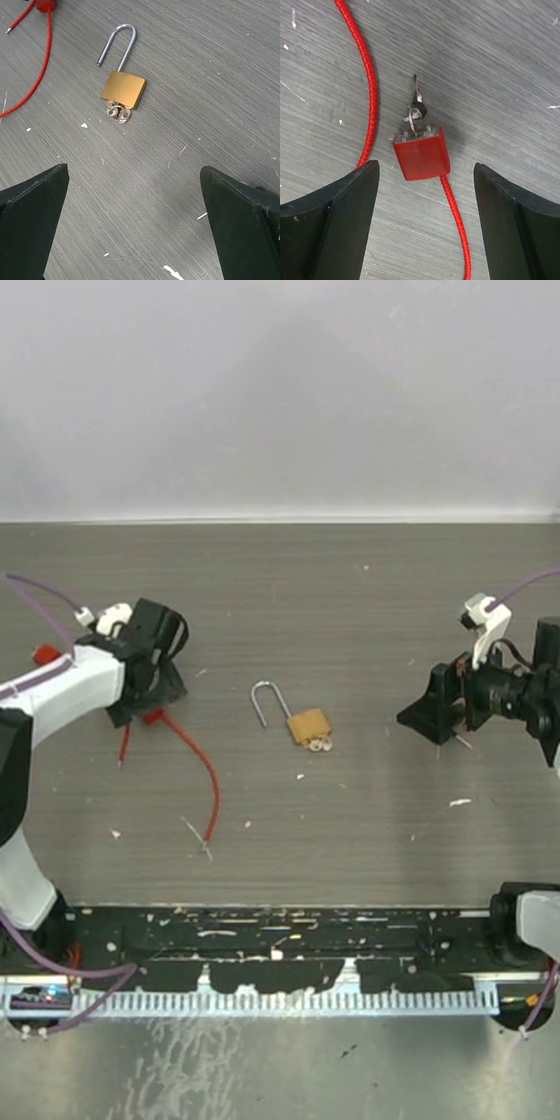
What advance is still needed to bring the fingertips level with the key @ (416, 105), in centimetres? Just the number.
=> 3.6
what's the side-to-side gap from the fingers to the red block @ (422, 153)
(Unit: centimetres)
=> left 0.2
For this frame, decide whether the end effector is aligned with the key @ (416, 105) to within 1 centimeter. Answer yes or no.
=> No.
